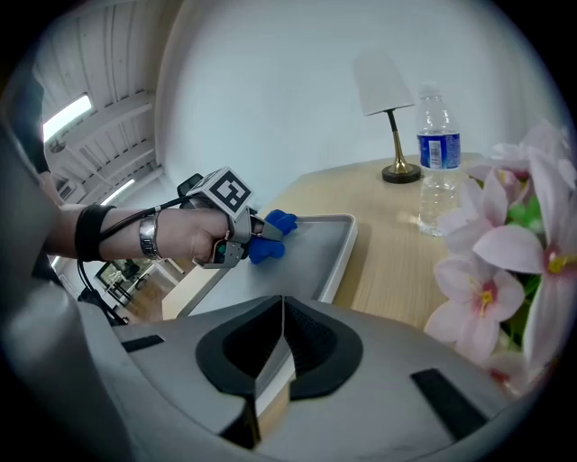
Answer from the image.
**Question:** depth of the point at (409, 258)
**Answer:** 16.5 cm

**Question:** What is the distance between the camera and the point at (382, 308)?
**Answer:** 13.5 cm

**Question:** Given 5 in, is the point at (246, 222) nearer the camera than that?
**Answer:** no

